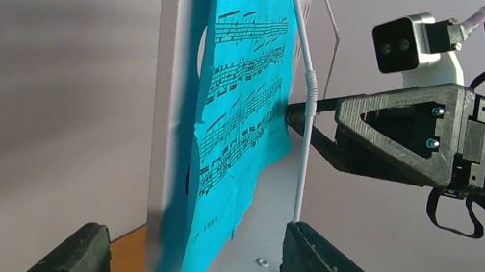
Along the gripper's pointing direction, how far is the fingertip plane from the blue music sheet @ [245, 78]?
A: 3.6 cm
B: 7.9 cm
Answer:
B: 7.9 cm
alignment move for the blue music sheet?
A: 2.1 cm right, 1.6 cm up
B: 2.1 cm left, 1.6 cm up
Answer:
A: 2.1 cm right, 1.6 cm up
